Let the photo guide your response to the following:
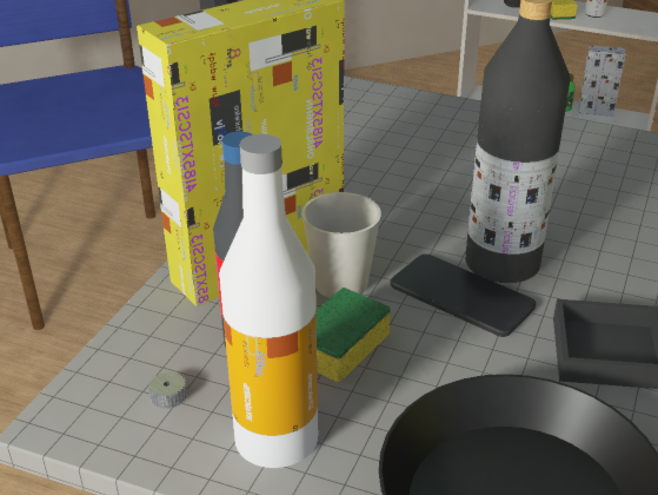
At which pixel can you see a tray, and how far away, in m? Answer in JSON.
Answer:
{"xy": [612, 344], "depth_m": 0.955}

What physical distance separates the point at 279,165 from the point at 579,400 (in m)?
0.361

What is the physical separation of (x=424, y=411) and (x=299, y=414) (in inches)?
4.54

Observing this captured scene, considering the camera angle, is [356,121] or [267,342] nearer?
[267,342]

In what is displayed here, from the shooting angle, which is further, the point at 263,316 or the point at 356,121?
the point at 356,121

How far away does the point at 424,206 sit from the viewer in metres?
1.182

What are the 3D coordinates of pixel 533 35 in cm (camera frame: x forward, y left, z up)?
(91.1, -19.9, 20.5)

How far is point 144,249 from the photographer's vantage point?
8.560 feet

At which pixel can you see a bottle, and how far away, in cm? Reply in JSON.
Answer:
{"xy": [517, 147], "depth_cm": 95.2}

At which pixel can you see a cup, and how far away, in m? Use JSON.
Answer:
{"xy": [341, 250], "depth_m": 0.976}

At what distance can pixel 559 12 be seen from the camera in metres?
2.420

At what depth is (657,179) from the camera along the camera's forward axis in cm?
123.8

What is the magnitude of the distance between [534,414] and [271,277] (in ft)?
0.988

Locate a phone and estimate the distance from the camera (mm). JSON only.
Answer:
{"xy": [464, 295], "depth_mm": 1017}

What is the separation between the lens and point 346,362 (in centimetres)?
91.1

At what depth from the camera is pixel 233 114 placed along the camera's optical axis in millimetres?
928

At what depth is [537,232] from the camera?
102.0 centimetres

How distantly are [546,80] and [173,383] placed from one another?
46.5 centimetres

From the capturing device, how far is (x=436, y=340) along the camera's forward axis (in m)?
0.968

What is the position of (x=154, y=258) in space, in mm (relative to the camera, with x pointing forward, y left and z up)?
(2572, 472, -31)
